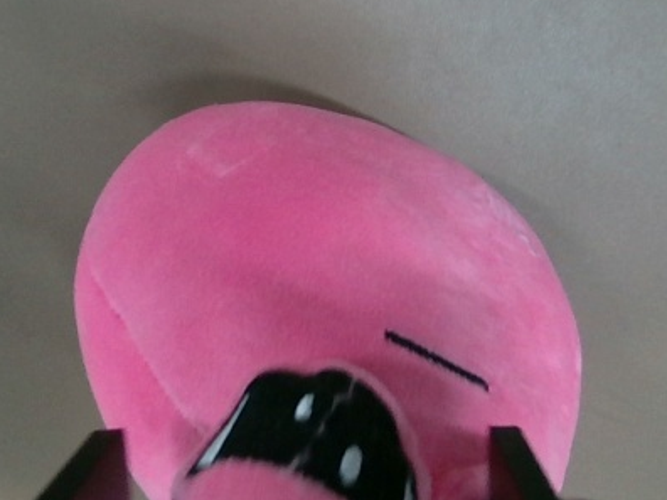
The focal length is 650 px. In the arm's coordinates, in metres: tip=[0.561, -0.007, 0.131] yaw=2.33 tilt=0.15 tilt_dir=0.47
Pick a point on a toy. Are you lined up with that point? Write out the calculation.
Toy: pixel (319, 308)
Spot straight below the gripper: (335, 269)
Error right in the picture ~ 0.001 m
Error up in the picture ~ 0.020 m (measured parallel to the ground, though from here the point appears below the landing spot)
Picture right, in the arm's axes = (cos(yaw), sin(yaw)) = (cos(2.33), sin(2.33)) = (-0.688, 0.725)
Picture up, in the arm's axes = (-sin(yaw), cos(yaw)) = (-0.725, -0.688)
Move = error right * picture right + error up * picture up = 0.001 * (-0.688, 0.725) + 0.020 * (-0.725, -0.688) = (-0.015, -0.013) m
New position = tip + move = (0.561, -0.007) + (-0.015, -0.013) = (0.546, -0.020) m
Distance to move = sqrt((-0.015)**2 + (-0.013)**2) = 0.01985 m
Lined up (within 0.02 m)? 0.01985 < 0.02, so yes
